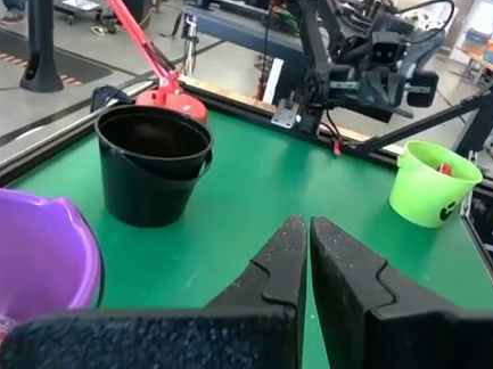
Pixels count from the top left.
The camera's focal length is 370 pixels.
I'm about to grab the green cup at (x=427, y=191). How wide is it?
11.7 cm.
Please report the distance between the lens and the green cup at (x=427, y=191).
64.6 cm.
